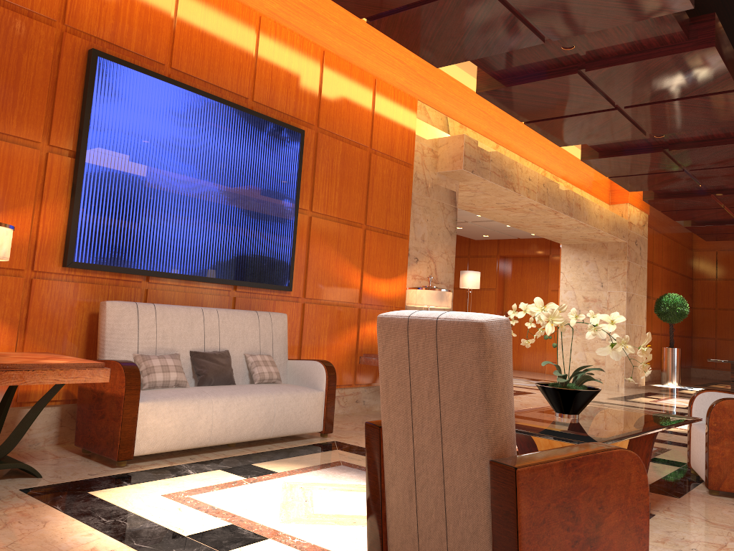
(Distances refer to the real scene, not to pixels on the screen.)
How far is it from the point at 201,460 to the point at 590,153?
670 centimetres

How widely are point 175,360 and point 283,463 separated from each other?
0.98 meters

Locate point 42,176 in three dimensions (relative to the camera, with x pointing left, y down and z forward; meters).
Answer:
(2.04, -0.47, 4.00)

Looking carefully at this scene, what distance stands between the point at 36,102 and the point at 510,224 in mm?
8401

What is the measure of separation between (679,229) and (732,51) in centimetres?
1210

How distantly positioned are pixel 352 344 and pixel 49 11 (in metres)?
3.80

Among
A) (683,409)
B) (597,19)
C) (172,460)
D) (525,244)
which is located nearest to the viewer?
(172,460)

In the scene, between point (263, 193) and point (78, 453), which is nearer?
point (78, 453)

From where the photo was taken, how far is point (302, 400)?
4667 millimetres

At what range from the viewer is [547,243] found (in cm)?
1450

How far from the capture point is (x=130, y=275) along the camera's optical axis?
4.43 meters

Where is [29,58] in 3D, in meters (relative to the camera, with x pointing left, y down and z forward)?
(2.09, -1.18, 3.93)

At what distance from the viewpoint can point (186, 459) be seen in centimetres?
391

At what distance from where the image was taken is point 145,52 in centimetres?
455

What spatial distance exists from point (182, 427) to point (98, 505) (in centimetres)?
97

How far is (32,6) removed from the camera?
395cm

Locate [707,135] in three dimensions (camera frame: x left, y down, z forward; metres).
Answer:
(-4.05, -1.36, 7.57)

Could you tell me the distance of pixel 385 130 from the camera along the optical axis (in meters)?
6.75

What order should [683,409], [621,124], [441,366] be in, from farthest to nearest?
[683,409], [621,124], [441,366]

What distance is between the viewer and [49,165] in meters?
4.01

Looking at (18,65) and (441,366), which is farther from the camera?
(18,65)

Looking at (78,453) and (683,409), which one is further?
(683,409)

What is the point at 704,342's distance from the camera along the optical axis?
678 inches
